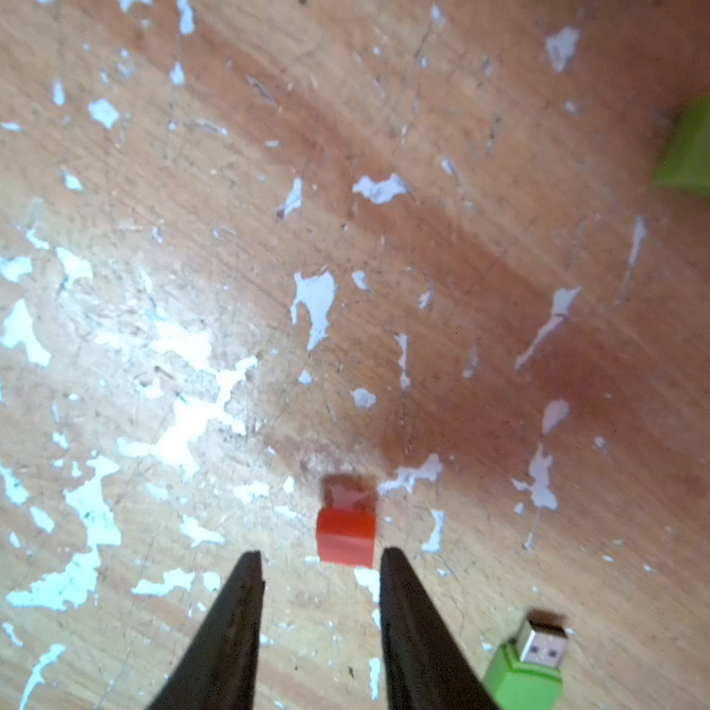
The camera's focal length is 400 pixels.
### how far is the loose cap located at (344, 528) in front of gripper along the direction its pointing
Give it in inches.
0.6 in

